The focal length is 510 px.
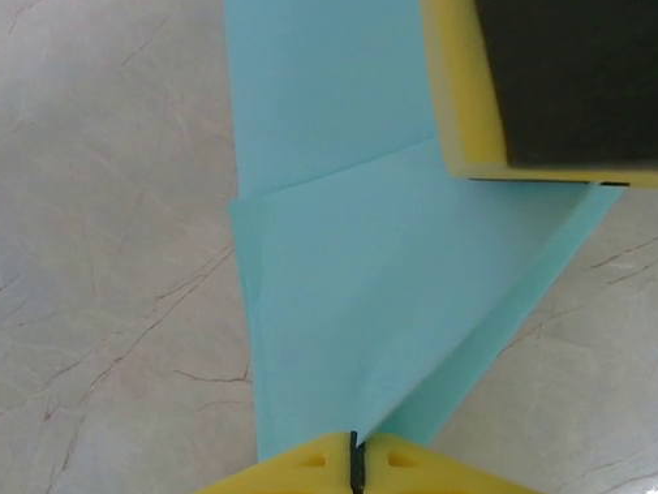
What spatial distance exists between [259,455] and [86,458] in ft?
0.14

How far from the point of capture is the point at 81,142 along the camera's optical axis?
0.414 ft

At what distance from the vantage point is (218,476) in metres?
0.11

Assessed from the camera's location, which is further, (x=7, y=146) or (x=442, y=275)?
(x=7, y=146)

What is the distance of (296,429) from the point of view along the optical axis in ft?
0.36

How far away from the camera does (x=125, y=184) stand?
0.12 m

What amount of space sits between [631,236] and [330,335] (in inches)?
2.56

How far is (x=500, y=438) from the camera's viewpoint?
10.1 cm

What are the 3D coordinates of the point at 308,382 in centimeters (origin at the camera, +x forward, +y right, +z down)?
(11.1, -0.4, 3.0)

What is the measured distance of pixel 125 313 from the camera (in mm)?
120

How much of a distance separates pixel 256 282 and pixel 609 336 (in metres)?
0.07

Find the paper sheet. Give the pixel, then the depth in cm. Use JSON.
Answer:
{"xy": [374, 292], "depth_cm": 11.1}

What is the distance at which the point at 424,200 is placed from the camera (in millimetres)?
111

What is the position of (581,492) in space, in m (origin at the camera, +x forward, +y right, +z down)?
(0.097, 0.050, 0.049)

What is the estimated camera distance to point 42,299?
4.92 inches

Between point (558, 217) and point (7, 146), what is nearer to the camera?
point (558, 217)

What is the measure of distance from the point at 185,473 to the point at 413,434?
52 millimetres

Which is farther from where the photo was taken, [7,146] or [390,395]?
[7,146]
